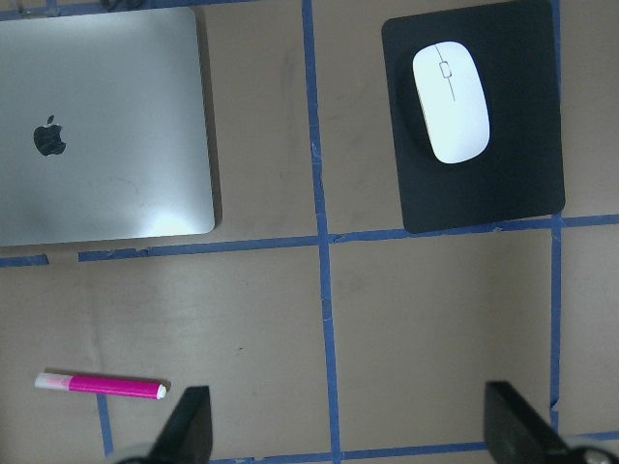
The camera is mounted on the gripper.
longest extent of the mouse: 11.3 centimetres
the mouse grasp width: 5.9 centimetres
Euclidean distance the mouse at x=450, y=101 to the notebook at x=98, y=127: 33.6 centimetres
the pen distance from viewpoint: 46.6 centimetres
